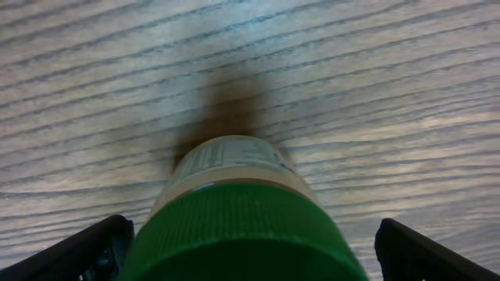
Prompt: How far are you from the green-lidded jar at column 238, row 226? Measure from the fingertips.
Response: 4.5 centimetres

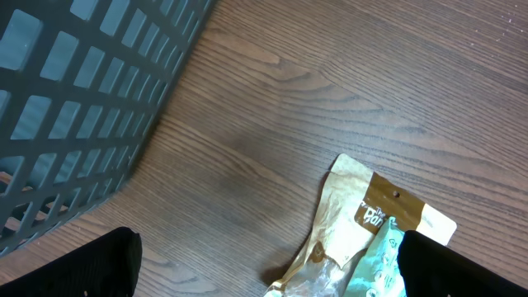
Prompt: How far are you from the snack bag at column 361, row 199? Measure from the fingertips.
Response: 22.2 centimetres

